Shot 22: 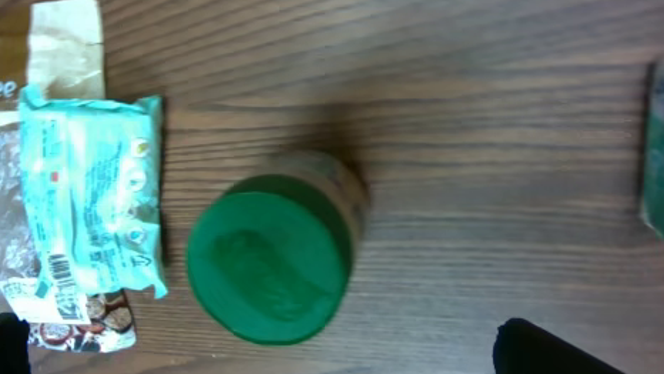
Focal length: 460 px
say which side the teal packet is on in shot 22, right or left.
left
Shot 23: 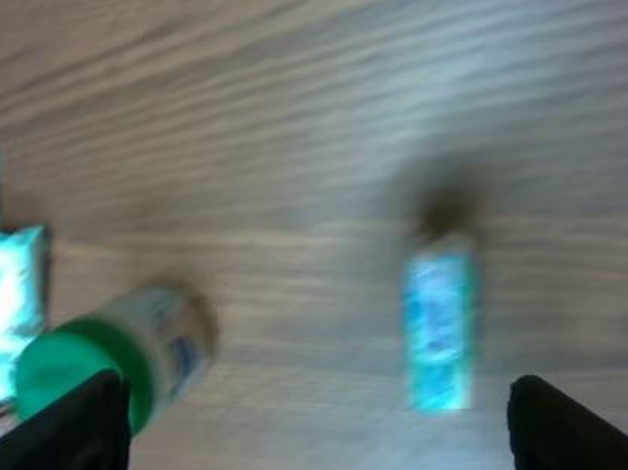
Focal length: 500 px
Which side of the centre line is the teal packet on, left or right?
right
